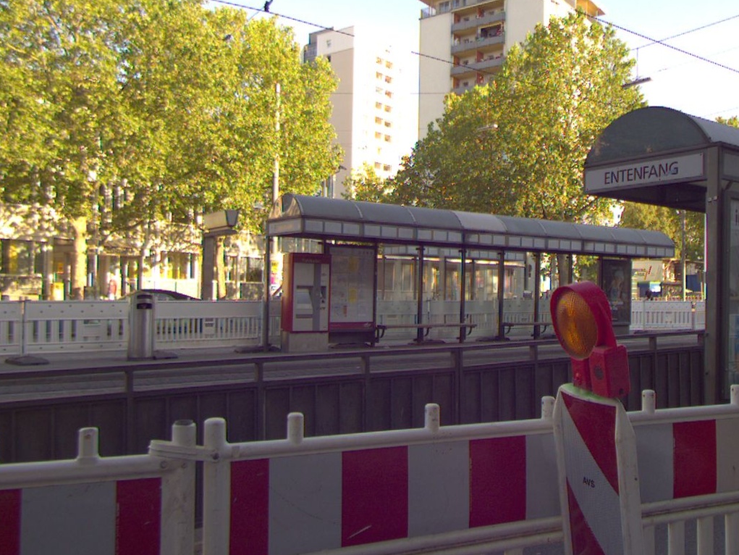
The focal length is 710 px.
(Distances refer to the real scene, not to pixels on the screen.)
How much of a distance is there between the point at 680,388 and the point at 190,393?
6269 millimetres

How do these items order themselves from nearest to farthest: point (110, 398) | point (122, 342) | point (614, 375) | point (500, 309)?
point (614, 375)
point (110, 398)
point (122, 342)
point (500, 309)

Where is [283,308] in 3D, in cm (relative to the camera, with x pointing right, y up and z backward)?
(-173, -60, -1473)

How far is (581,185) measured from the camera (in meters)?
7.64

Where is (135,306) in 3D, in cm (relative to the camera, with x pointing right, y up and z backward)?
(-411, -50, -1304)

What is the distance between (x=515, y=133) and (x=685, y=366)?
37738mm

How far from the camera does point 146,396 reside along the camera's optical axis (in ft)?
30.7

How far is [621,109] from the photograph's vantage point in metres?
7.20

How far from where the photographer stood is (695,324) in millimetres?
6304

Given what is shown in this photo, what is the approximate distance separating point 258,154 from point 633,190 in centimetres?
3055

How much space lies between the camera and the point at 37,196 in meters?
35.0

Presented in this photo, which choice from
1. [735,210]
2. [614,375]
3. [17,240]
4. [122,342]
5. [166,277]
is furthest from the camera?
[166,277]

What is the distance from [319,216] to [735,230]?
849 cm

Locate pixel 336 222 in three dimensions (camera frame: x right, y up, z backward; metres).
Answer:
(-0.62, 1.04, -14.01)

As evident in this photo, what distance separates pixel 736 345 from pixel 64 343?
439 inches

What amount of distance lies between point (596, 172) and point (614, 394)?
9.00 ft

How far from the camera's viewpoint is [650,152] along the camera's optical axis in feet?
22.7

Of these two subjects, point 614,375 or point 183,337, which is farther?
point 183,337

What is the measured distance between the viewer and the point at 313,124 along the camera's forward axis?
41352mm

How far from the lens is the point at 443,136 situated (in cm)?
5111

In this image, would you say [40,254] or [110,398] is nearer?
[110,398]

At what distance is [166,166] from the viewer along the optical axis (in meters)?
34.0

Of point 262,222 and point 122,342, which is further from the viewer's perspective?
point 262,222
